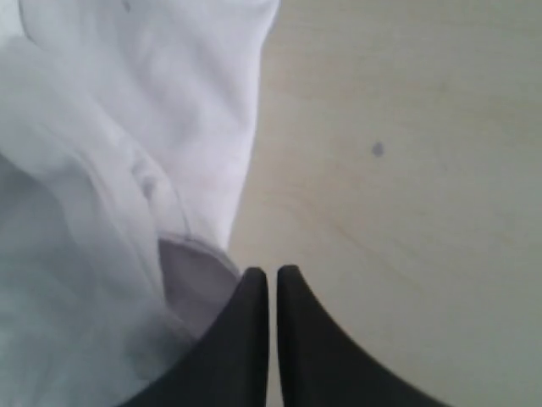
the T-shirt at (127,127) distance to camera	174 millimeters
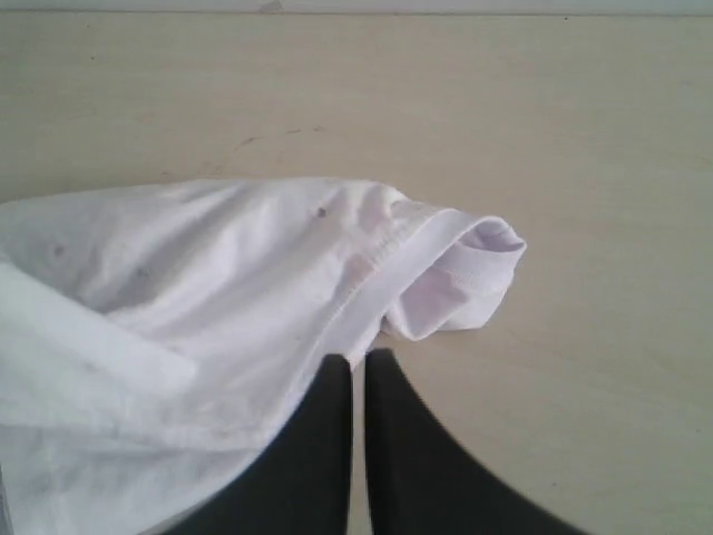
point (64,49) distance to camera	467 millimeters
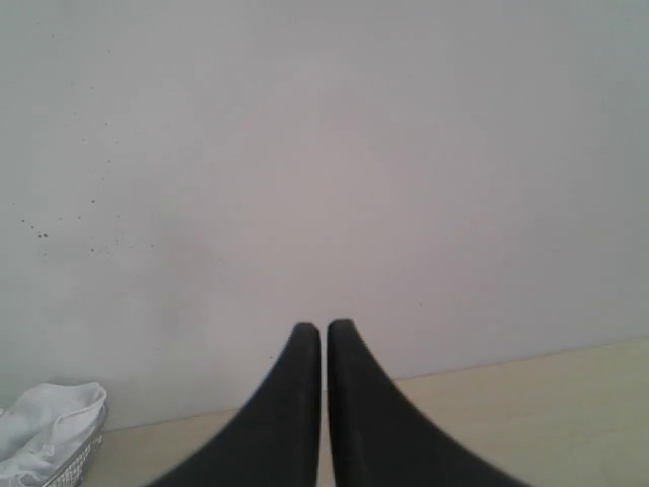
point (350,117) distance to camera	595 millimeters
